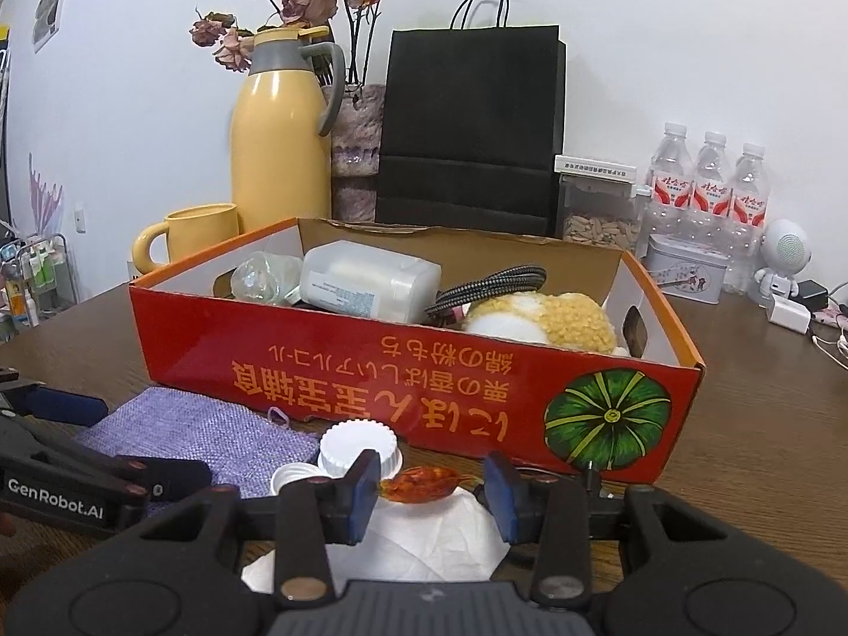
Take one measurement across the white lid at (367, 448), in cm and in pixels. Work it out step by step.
Actual span ≈ 3.8 cm
Opposite edges: (319, 447), (399, 450)
Span in pixels = sqrt((399 - 319)^2 + (450 - 447)^2) = 80 px
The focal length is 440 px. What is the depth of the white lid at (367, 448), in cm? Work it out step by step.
Distance from the camera = focal length * actual span / span in pixels = 440 * 3.8 / 80 = 20.9 cm
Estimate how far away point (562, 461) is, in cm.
20.4
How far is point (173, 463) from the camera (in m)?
0.158
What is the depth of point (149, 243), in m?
0.424
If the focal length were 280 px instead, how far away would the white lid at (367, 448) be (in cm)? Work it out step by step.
Distance from the camera = focal length * actual span / span in pixels = 280 * 3.8 / 80 = 13.3 cm
